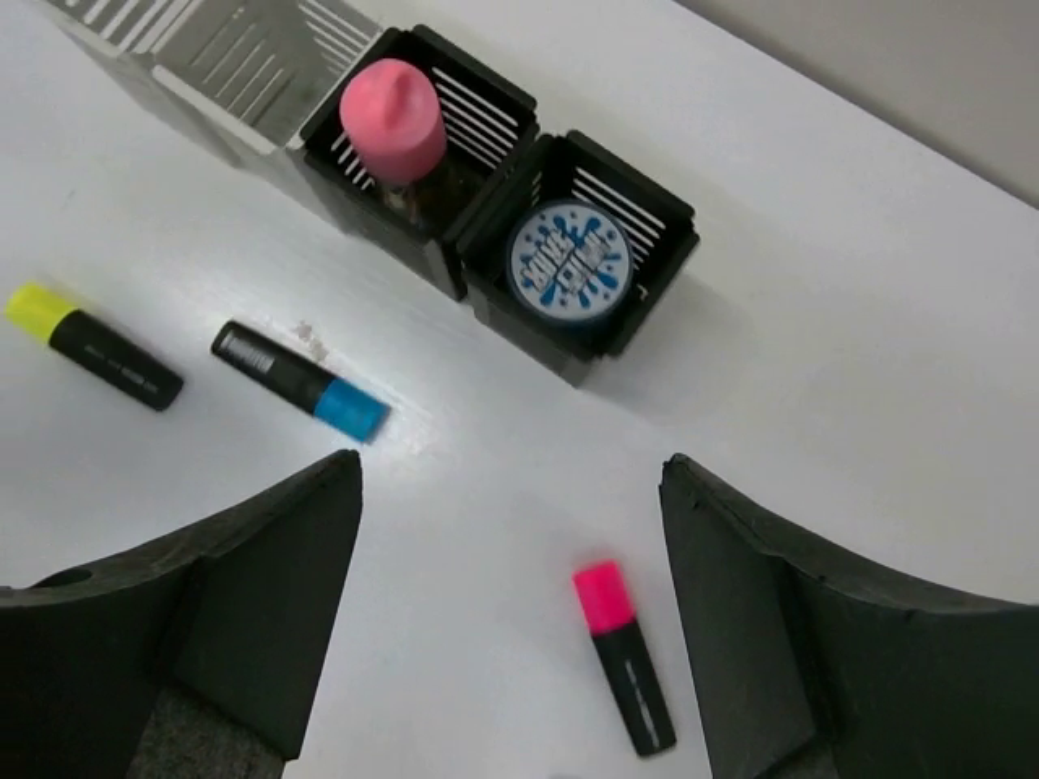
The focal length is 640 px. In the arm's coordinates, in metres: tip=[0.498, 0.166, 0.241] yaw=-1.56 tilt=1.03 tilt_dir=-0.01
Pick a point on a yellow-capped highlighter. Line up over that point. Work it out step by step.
Yellow-capped highlighter: pixel (41, 312)
Where the gripper would land: (514, 480)
Error right in the image ≈ -0.268 m
Error up in the image ≈ 0.094 m
Image right, in the arm's axes = (cos(yaw), sin(yaw)) = (cos(-1.56), sin(-1.56)) = (0.011, -1.000)
Image up, in the arm's axes = (-sin(yaw), cos(yaw)) = (1.000, 0.011)
Move = error right · image right + error up · image up = -0.268 · (0.011, -1.000) + 0.094 · (1.000, 0.011) = (0.091, 0.269) m
New position = tip + move = (0.498, 0.166) + (0.091, 0.269) = (0.589, 0.435) m
Distance to move = √(0.091² + 0.269²) = 0.284 m
Lined up to begin with (within 0.02 m)? 0.284 ≥ 0.02, so no
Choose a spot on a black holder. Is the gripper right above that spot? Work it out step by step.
Black holder: pixel (572, 166)
Where the gripper would land: (514, 480)
Error right in the image ≈ 0.028 m
Error up in the image ≈ 0.143 m
Image right, in the arm's axes = (cos(yaw), sin(yaw)) = (cos(-1.56), sin(-1.56)) = (0.011, -1.000)
Image up, in the arm's axes = (-sin(yaw), cos(yaw)) = (1.000, 0.011)
Move = error right · image right + error up · image up = 0.028 · (0.011, -1.000) + 0.143 · (1.000, 0.011) = (0.143, -0.026) m
New position = tip + move = (0.498, 0.166) + (0.143, -0.026) = (0.641, 0.140) m
Distance to move = √(0.143² + (-0.026)²) = 0.145 m
Lined up (within 0.02 m)? 0.145 ≥ 0.02, so no
